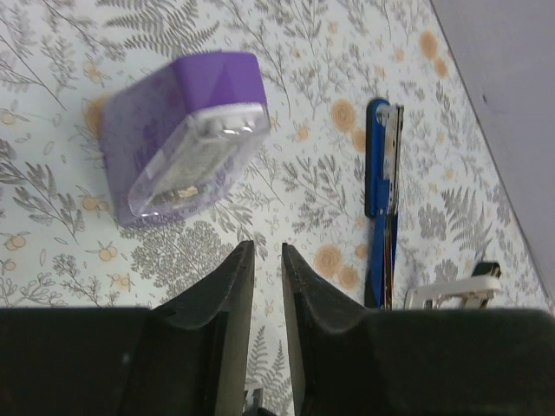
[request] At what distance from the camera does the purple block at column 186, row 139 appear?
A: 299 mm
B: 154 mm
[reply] B: 154 mm
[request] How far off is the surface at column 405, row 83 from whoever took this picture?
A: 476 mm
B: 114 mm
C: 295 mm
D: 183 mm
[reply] A: 476 mm
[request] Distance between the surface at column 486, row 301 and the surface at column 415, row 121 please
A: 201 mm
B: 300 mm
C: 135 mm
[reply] B: 300 mm
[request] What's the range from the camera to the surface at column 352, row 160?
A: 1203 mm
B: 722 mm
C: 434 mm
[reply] C: 434 mm
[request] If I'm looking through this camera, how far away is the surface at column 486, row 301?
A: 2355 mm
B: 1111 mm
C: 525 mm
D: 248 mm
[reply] C: 525 mm
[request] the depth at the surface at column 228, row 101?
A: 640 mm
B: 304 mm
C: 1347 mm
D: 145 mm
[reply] D: 145 mm
